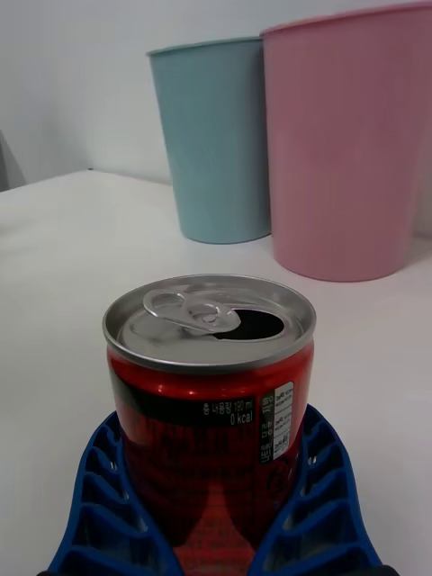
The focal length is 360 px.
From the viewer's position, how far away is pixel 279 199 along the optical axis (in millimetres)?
363

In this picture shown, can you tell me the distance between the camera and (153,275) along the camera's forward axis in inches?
16.29

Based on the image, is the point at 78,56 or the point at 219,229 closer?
the point at 219,229

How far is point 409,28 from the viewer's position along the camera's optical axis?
9.51 inches

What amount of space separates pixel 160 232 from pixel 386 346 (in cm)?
35.4

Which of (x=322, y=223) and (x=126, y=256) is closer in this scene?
(x=322, y=223)

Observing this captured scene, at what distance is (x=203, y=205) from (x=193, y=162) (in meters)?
0.05

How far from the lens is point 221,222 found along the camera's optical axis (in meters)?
0.45

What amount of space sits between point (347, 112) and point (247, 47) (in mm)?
142

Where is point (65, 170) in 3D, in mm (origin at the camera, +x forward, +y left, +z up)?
(1109, 464, 379)

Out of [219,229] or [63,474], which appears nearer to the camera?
[63,474]

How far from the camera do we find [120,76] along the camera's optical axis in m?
0.71

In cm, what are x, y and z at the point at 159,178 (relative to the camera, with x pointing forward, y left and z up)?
(76.1, 11.3, 24.1)

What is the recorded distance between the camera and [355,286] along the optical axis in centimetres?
35.1

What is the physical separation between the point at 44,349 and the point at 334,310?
10.37 inches

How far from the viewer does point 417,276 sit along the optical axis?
35.5 cm

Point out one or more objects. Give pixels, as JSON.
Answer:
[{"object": "can", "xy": [211, 400]}]

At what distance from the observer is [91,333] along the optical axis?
1.083ft
